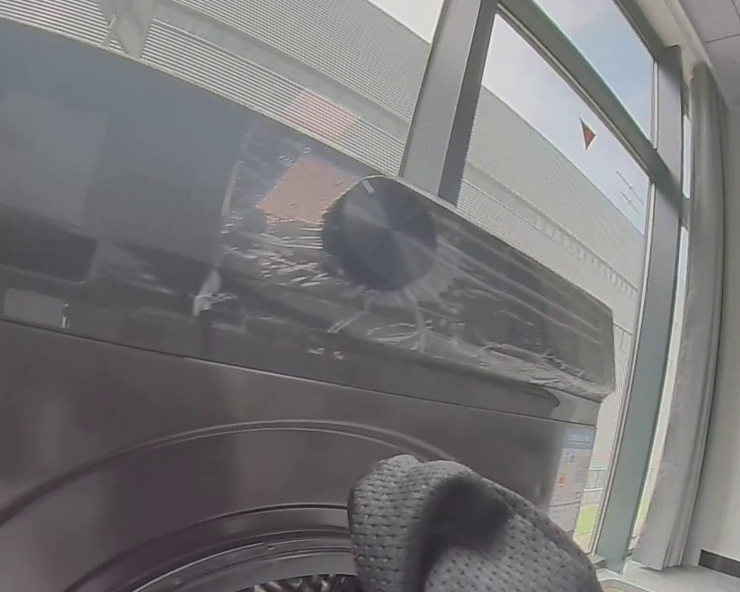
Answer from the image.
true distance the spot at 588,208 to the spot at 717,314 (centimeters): 101
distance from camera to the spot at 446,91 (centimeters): 105
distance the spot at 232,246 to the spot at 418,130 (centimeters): 100
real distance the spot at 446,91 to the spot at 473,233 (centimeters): 91
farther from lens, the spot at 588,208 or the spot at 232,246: spot at 588,208
